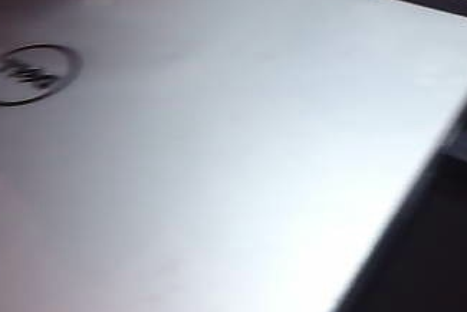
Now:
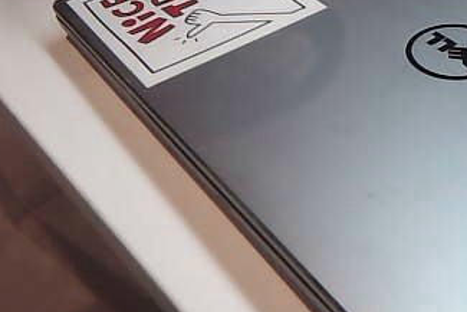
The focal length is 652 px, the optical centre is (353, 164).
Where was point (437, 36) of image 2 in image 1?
[8, 63]
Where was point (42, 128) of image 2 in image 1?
out of view
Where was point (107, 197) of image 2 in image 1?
out of view
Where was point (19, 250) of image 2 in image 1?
out of view
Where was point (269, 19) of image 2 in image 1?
out of view
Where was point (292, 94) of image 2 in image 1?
out of view
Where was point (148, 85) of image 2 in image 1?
out of view
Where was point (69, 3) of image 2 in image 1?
out of view
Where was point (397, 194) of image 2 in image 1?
out of view
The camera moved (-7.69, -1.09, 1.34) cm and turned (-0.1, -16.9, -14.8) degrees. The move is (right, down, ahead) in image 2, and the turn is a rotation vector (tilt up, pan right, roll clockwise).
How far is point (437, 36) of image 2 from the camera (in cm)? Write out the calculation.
Match in image 1: (8, 63)
Lens distortion: small
Without the rotation = (8, 63) rotated by (0.1, 16.9, 14.8) degrees = (257, 18)
Disparity in x = 257 - 437 = -180 px
Pixels from centre = 257 - 353 = -96 px
Depth = (focal length * move right - pixels from centre * move ahead) / disparity = (652 * (-7.69) - (-96) * 1.34) / (-180) = (-5013.88 - (-128.64)) / (-180) = -4885.24 / (-180) = 27.1 cm
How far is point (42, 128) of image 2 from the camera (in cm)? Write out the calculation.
Match in image 1: out of view, so can't triangulate
Depth by eye ≈ 27.5 cm
